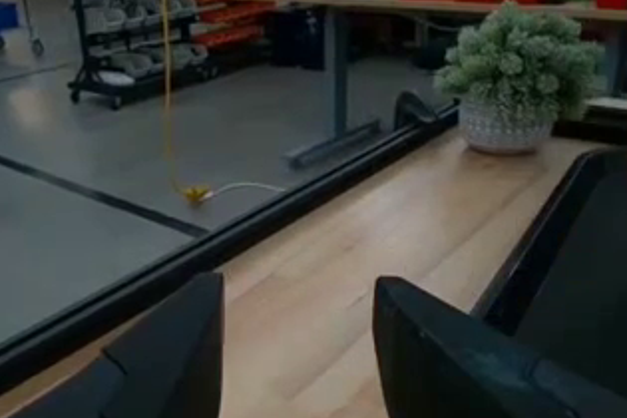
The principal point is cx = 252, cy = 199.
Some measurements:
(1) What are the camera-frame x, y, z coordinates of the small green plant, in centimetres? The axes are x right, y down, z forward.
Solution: (25.6, -12.5, 60.6)
